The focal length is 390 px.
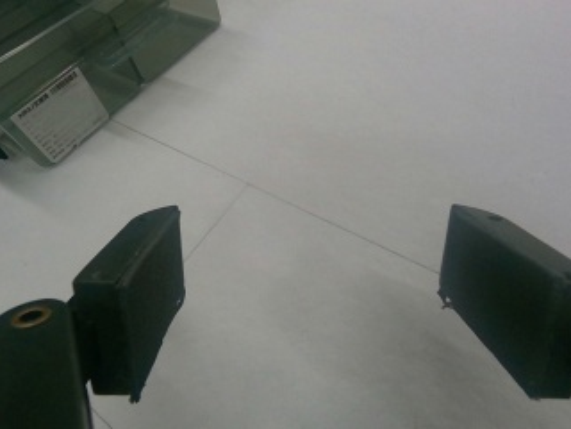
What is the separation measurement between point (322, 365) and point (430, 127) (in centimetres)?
10.4

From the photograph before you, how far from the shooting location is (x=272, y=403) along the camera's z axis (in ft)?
0.368

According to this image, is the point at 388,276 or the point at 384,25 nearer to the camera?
the point at 388,276

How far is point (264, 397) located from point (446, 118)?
0.128 meters

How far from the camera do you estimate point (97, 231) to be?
15.4cm

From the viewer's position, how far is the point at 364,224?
0.140 meters

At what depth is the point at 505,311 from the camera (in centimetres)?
7.8

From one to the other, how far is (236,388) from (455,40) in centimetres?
18.3

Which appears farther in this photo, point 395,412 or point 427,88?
point 427,88

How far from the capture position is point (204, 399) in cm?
11.5

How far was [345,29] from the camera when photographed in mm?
206

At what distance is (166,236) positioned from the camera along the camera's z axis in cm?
8.6

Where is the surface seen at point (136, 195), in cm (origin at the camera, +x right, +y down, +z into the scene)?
(-6.3, -0.8, 16.1)

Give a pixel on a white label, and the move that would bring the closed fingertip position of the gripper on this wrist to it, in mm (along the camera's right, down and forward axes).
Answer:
(57, 115), offset (-104, -49, 51)

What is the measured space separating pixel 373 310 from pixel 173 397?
0.067 meters

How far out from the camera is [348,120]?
0.169m

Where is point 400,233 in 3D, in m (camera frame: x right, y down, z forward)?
(0.040, 0.007, 0.136)

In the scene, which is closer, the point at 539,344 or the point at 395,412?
the point at 539,344
